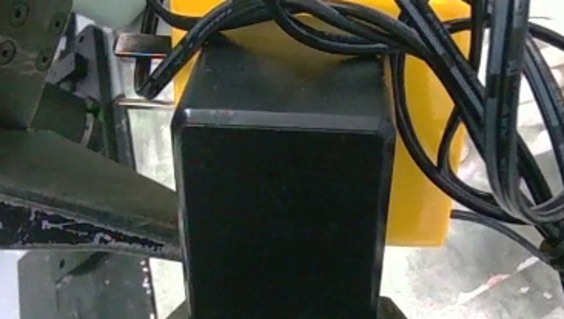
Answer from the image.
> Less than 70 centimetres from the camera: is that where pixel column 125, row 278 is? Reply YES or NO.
YES.
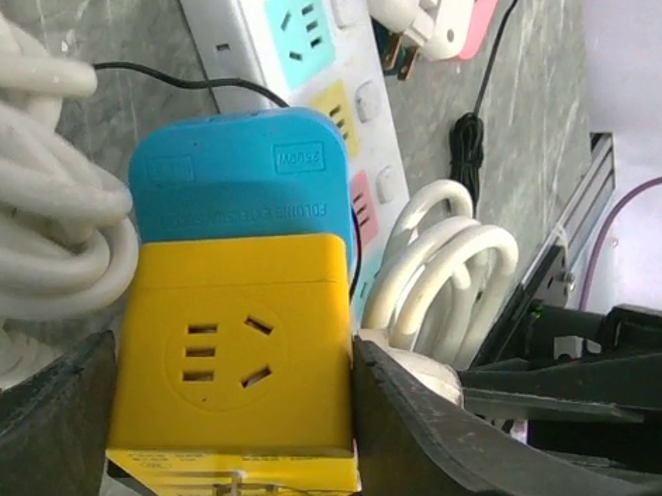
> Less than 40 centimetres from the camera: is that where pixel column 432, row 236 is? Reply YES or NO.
YES.
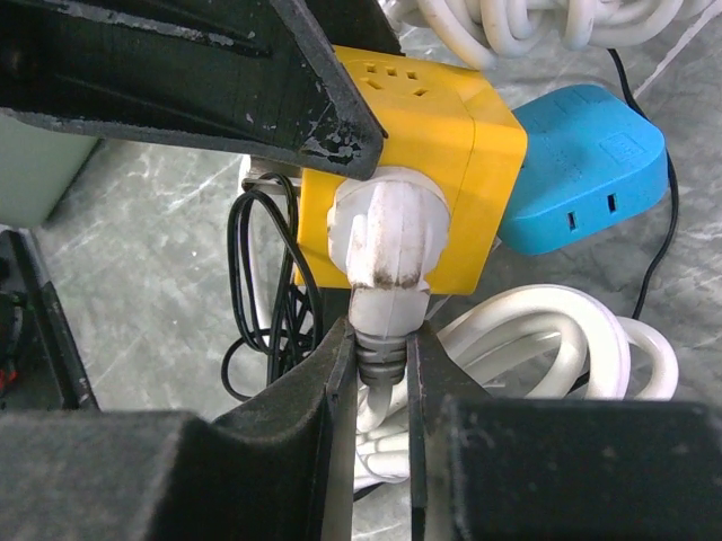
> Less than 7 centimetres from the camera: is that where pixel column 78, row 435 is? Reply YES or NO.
YES.
